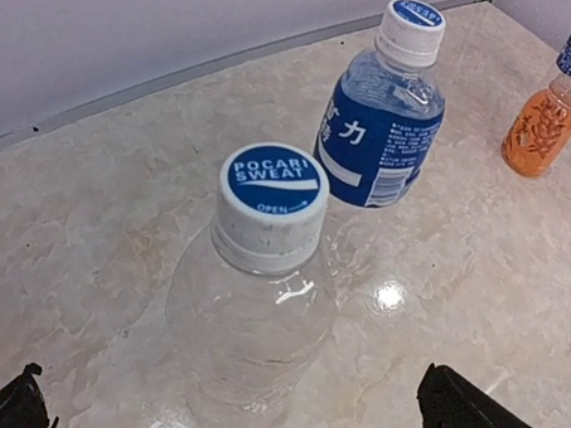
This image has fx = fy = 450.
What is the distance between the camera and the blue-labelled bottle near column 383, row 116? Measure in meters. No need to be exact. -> approximately 0.21 m
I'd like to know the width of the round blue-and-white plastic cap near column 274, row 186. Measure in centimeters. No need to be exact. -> approximately 3 cm
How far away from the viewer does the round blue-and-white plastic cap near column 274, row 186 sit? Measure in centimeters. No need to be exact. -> approximately 11 cm
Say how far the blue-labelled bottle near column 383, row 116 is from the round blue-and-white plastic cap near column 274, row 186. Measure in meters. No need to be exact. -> approximately 0.12 m
